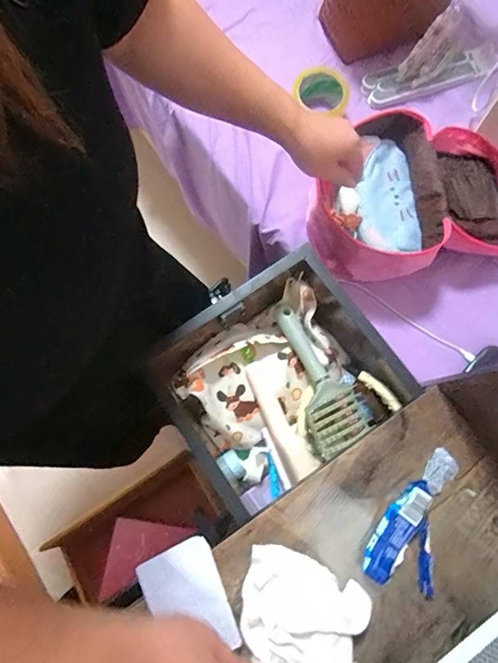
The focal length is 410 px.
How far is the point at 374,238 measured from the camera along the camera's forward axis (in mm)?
628

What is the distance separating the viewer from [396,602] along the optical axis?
383 millimetres

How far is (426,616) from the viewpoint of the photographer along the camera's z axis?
15.00 inches

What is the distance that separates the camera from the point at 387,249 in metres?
0.604

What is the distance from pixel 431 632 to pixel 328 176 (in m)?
0.488

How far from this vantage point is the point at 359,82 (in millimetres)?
789

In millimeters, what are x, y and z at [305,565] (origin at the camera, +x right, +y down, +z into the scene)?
(53, 220, 382)

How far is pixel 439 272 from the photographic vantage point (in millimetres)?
708

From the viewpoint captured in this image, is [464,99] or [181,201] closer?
[464,99]

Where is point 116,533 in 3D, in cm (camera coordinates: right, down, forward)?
(-32.4, 49.4, 99.5)

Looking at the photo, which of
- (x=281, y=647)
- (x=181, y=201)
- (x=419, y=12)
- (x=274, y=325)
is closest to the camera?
(x=281, y=647)

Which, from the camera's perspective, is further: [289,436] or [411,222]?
[411,222]

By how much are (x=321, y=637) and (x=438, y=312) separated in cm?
50.2

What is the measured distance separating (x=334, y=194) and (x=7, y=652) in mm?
652

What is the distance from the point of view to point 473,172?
2.402 feet

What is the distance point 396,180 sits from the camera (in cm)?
66.9

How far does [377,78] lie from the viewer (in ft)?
2.608

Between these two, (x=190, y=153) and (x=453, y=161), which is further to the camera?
(x=190, y=153)

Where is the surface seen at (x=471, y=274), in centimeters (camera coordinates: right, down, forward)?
(38.1, -9.8, 69.6)

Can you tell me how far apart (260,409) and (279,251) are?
335 mm

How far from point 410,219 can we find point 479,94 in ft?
1.067

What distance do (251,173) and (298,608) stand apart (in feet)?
2.118

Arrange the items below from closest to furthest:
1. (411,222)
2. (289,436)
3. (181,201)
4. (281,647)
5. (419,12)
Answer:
(281,647), (289,436), (411,222), (419,12), (181,201)
